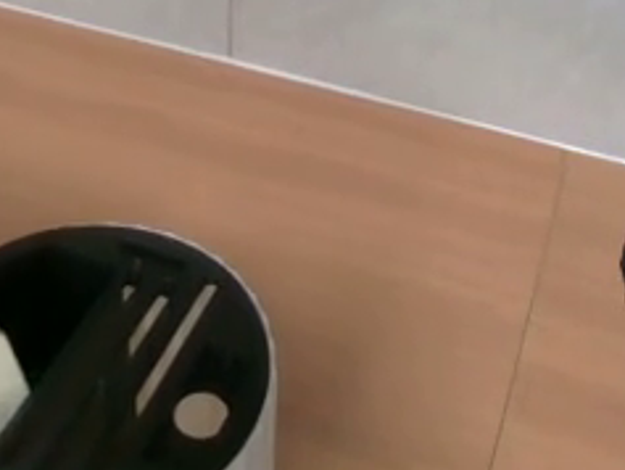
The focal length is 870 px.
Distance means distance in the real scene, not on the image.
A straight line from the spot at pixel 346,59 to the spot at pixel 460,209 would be 0.187 meters long.
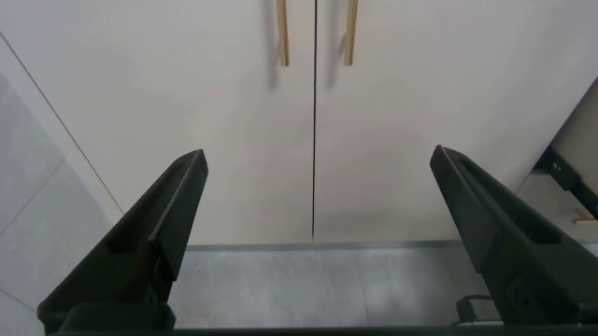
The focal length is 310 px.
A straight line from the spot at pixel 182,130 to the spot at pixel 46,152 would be 0.223 meters long.
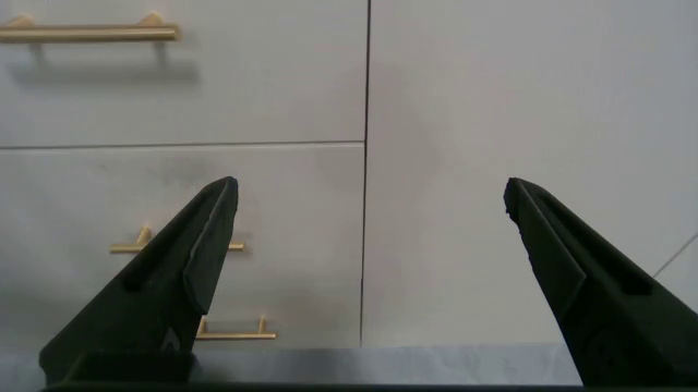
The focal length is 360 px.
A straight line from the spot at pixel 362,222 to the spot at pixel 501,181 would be 0.158 meters long.
